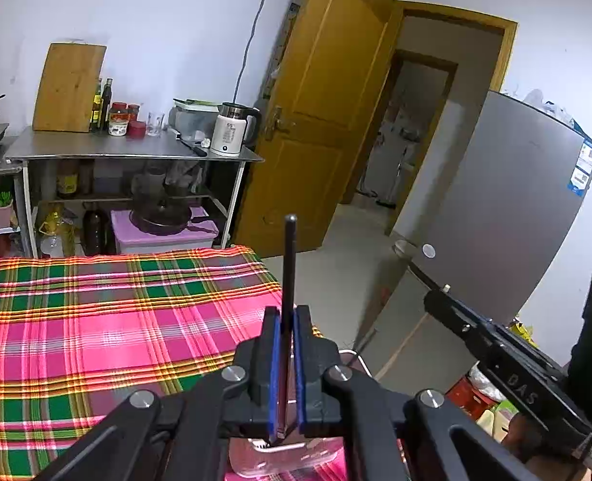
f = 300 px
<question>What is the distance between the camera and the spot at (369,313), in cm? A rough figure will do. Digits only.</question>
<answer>184</answer>
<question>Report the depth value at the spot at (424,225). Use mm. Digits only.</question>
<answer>2786</answer>
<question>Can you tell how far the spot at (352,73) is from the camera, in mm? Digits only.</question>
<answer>1549</answer>
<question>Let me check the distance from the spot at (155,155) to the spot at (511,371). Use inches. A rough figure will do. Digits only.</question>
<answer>49</answer>
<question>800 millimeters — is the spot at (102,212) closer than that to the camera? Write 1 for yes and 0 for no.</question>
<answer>0</answer>
